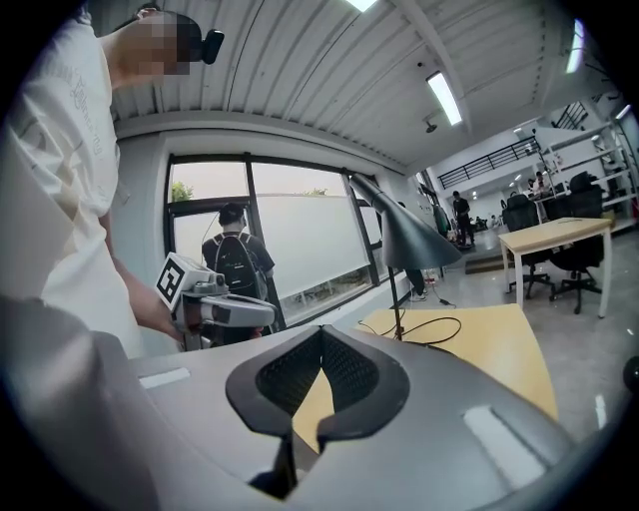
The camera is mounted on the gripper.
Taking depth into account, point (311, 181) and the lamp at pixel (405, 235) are 2.26 metres apart.
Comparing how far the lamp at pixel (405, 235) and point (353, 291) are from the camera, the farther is point (353, 291).
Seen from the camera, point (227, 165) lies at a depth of 1.52 metres.
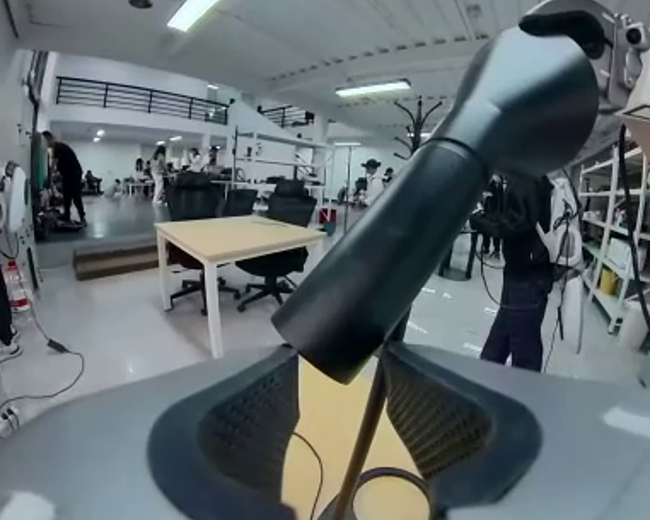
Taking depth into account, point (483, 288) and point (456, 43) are 3.01 metres apart.
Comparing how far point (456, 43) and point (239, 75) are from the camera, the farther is point (239, 75).
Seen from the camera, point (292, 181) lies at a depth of 2.37 metres.
